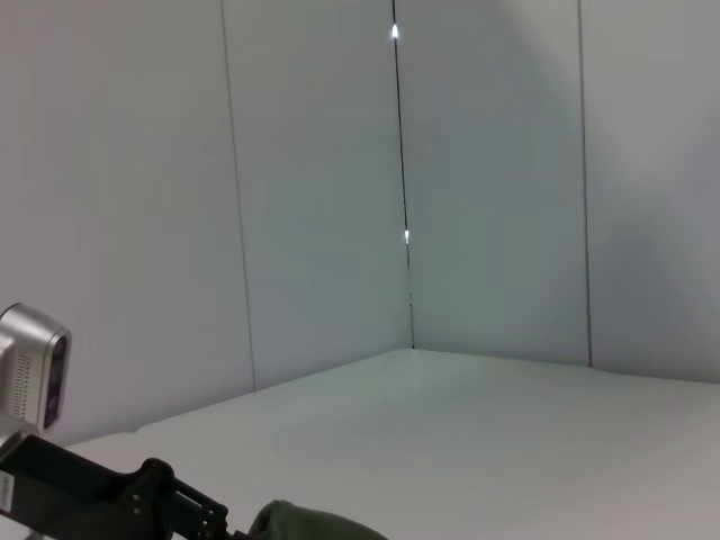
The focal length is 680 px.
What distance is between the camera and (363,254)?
1.31m

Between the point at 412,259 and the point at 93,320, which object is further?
the point at 412,259

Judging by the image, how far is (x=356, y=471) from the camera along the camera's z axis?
72.1cm

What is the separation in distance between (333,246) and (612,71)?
546 mm

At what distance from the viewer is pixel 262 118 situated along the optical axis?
3.729ft

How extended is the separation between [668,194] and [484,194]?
32.9cm

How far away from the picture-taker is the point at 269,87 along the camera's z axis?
3.753ft

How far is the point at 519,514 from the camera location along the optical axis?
593 mm

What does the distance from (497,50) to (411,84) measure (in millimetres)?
208

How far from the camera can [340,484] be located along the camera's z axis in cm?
69.1

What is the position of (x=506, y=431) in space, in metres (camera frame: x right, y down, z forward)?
(0.168, 0.190, 0.818)

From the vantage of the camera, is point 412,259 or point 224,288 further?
point 412,259

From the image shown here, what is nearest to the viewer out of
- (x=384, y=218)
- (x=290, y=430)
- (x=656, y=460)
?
(x=656, y=460)

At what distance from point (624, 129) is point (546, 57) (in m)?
0.18

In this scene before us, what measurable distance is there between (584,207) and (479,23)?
37.8cm

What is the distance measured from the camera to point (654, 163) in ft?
3.23

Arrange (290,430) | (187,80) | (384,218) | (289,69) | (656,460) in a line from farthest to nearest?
(384,218) → (289,69) → (187,80) → (290,430) → (656,460)

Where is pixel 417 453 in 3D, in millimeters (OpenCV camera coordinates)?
(58, 203, 763)

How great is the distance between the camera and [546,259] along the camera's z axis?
44.72 inches

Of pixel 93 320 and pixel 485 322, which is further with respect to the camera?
pixel 485 322

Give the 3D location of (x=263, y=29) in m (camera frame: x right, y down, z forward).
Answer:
(-0.169, -0.401, 1.133)

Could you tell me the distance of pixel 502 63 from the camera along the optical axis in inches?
45.65

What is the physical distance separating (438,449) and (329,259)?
54.6cm
